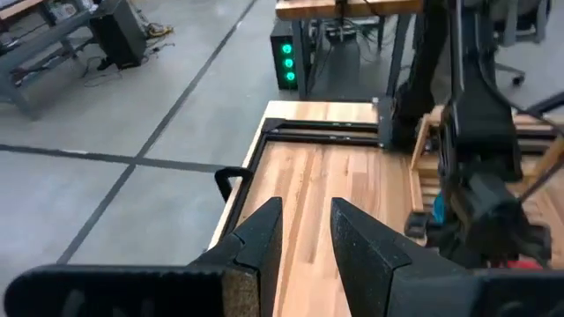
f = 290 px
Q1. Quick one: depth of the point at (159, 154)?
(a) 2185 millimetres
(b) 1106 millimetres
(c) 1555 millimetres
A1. (a) 2185 millimetres

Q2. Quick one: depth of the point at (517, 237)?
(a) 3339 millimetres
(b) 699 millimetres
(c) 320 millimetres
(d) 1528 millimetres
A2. (c) 320 millimetres

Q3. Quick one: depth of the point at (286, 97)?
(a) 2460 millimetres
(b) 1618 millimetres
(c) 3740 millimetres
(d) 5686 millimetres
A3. (a) 2460 millimetres

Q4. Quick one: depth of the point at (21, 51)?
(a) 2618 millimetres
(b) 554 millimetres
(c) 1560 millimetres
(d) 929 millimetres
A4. (a) 2618 millimetres

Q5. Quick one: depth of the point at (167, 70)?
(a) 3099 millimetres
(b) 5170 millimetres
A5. (a) 3099 millimetres

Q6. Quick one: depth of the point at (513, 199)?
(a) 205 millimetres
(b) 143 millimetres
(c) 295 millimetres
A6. (c) 295 millimetres

